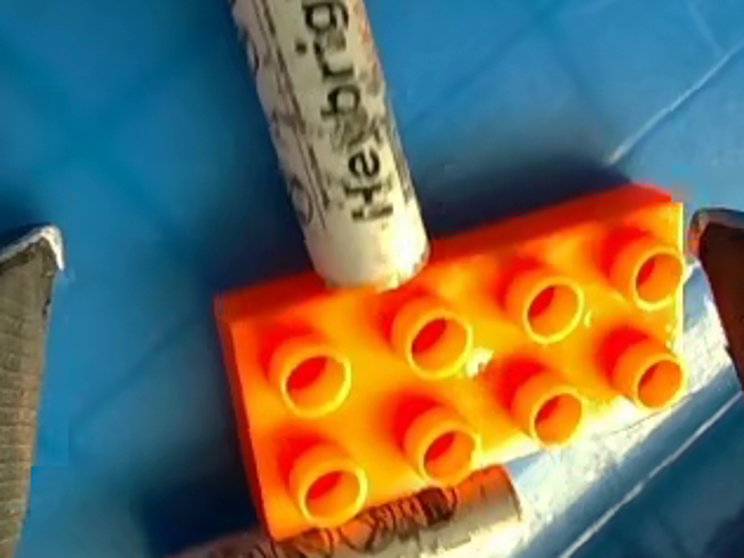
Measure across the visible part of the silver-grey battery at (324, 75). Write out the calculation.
Actual size ≈ 1.2 cm
Edge pixels: (260, 94), (377, 60)
Apparent size = √((377 - 260)² + (94 - 60)²) = 122 px
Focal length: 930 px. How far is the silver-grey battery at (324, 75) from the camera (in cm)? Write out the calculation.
Depth = focal length × actual size / apparent size = 930 × 1.2 / 122 = 9.1 cm
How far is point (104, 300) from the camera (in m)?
0.103
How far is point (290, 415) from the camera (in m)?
0.106
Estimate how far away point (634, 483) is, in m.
0.141
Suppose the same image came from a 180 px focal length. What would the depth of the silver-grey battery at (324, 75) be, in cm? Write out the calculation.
Depth = focal length × actual size / apparent size = 180 × 1.2 / 122 = 1.8 cm
